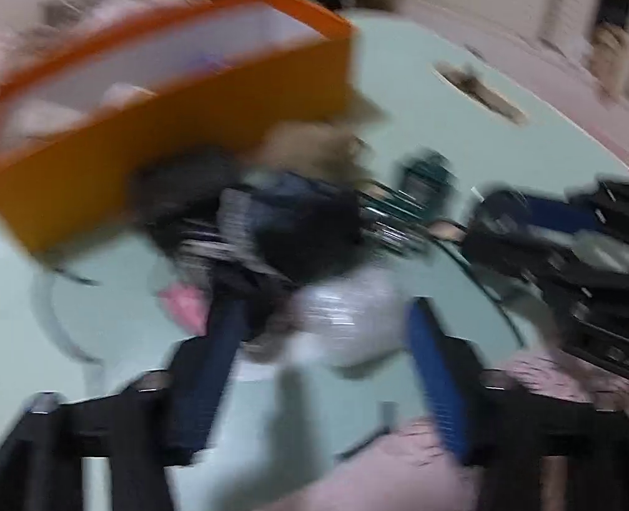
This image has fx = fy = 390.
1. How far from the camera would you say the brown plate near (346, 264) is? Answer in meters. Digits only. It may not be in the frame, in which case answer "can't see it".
can't see it
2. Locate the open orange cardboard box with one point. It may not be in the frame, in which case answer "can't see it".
(174, 140)
